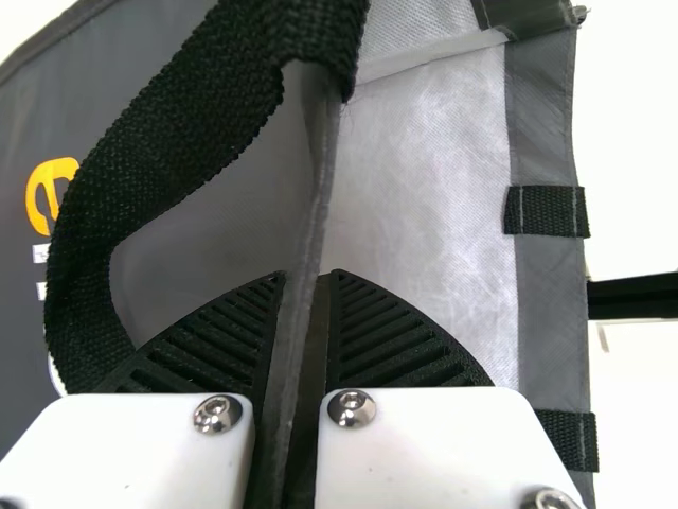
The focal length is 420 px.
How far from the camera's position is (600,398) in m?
0.385

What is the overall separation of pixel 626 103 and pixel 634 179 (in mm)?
67

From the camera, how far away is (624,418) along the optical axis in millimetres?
374

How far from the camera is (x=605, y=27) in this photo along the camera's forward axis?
372 mm

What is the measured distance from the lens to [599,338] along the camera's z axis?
37.1 centimetres

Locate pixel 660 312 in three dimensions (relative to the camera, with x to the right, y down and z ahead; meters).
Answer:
(0.257, 0.047, 0.330)

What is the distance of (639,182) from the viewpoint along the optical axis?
339mm

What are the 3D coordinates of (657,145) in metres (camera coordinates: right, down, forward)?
(0.260, -0.088, 0.337)

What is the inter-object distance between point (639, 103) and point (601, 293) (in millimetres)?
163

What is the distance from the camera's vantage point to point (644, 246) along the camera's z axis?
0.335 metres

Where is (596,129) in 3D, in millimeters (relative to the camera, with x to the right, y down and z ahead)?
(222, -107, 355)

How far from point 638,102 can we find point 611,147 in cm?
4.3

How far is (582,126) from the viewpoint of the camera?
14.12 inches

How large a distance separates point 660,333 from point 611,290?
47mm

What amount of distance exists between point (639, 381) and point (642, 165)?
18.4 cm

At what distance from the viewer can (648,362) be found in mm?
347

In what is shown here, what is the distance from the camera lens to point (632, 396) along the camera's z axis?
0.364 metres
